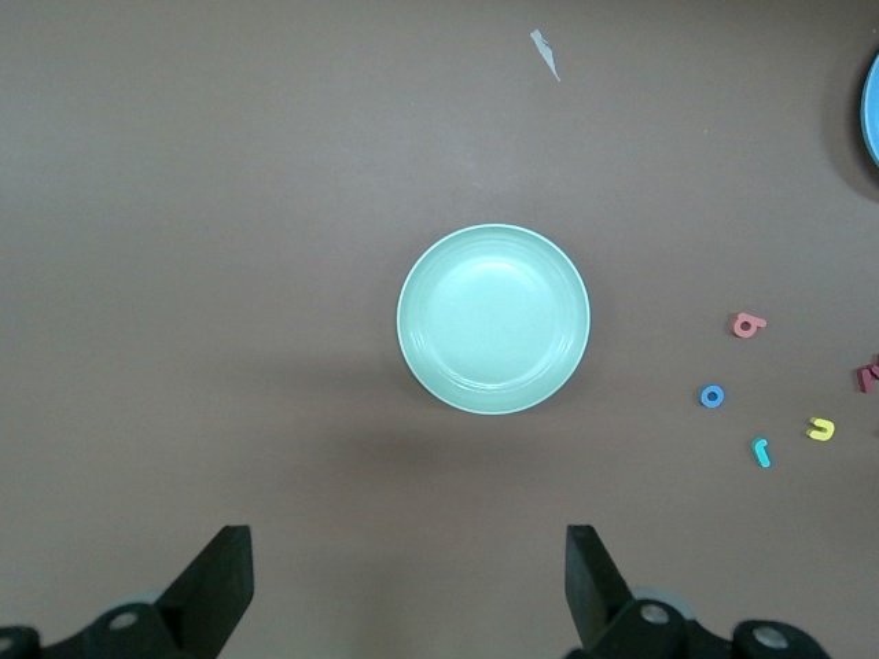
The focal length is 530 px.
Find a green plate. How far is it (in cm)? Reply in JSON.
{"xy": [493, 317], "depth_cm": 56.4}
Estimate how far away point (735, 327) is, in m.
0.567
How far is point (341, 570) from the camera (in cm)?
61.5
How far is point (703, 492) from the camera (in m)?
0.600
